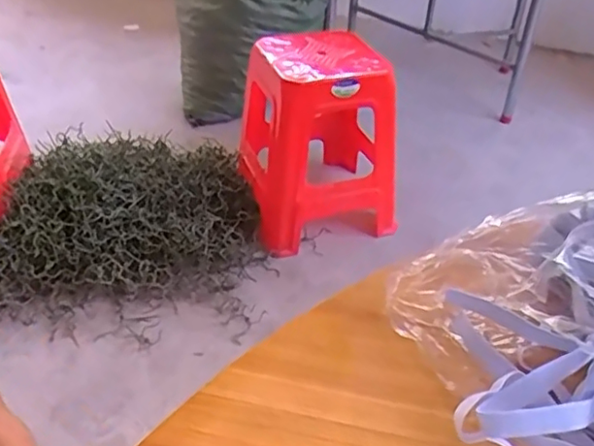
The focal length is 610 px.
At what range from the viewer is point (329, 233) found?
1.631 meters

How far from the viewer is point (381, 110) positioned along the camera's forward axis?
147.2cm

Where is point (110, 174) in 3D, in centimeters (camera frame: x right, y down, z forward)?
(-47.7, -12.5, 155.5)

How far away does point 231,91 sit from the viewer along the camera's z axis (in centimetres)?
210.4

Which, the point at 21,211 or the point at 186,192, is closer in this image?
the point at 21,211

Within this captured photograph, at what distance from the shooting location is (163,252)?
4.824 ft

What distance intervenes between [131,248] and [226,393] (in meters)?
1.180

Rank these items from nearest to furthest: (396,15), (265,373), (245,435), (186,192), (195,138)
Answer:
(245,435)
(265,373)
(186,192)
(396,15)
(195,138)

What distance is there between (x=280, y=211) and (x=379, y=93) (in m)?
0.383

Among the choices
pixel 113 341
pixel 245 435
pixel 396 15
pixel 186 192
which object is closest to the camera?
pixel 245 435

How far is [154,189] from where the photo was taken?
1570mm

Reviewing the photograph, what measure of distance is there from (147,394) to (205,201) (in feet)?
1.751

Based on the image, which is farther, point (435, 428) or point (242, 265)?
point (242, 265)

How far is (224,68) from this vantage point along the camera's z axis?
2091mm

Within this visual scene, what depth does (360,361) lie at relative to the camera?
36.0 cm

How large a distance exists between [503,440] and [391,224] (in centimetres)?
136.4

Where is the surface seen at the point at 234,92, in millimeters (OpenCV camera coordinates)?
(-216, -450, 2098)

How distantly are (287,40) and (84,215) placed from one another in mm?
684

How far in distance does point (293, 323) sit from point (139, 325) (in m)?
1.044

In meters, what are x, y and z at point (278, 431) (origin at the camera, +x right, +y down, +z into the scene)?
(-0.010, 0.109, 0.317)

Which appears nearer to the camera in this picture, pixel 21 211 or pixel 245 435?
pixel 245 435

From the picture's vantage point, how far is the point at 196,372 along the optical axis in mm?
1286

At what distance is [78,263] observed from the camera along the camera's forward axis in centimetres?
141.5
